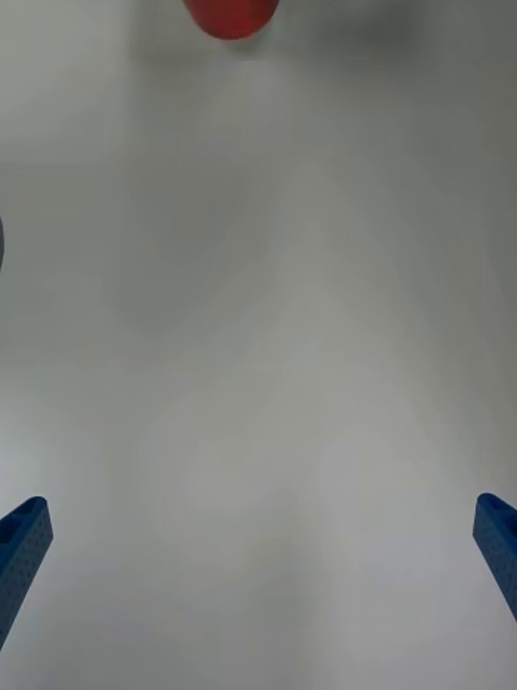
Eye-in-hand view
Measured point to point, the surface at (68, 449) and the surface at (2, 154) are 8.7 in apart.
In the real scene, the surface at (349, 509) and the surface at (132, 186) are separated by 10.0 in, point to point.
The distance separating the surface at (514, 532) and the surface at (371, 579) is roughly 8.1 in.
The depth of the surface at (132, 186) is 15.7 in.
